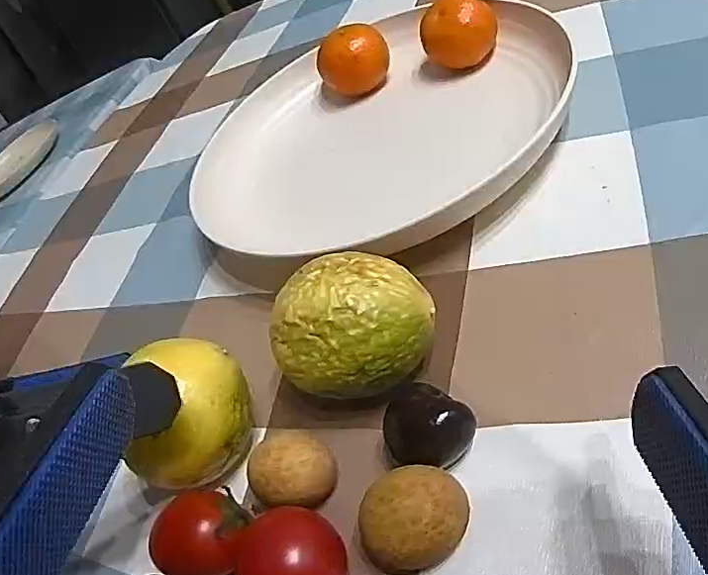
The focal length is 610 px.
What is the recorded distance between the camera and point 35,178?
82.3 cm

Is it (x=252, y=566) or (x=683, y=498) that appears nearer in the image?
(x=683, y=498)

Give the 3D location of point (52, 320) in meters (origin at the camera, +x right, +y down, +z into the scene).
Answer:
(-0.178, 0.024, 0.329)

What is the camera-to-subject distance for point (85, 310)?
12.51 inches

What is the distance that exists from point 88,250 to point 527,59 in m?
0.288

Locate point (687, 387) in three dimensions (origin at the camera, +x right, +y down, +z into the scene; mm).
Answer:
(60, 20, 98)

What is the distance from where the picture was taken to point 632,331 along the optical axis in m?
0.170

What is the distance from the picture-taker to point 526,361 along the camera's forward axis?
18.2cm

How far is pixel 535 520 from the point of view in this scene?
148mm

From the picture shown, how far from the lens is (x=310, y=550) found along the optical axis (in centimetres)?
14.4

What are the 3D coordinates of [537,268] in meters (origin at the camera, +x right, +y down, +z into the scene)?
(0.063, -0.006, 0.203)

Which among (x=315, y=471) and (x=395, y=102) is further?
(x=395, y=102)

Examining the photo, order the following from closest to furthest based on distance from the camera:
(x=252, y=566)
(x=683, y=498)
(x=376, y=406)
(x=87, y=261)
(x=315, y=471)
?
(x=683, y=498), (x=252, y=566), (x=315, y=471), (x=376, y=406), (x=87, y=261)

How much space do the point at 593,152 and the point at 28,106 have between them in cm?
300.7

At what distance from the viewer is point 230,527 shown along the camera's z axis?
16.3cm

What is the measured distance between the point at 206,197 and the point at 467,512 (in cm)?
20.2

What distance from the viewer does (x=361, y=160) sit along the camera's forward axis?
0.290 m

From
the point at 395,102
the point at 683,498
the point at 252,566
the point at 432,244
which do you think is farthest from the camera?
the point at 395,102

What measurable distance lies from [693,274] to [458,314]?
0.080 m

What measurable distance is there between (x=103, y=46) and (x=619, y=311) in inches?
93.92

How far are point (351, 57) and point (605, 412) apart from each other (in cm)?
23.3

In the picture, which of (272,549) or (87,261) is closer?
(272,549)

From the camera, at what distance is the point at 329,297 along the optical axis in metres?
0.173
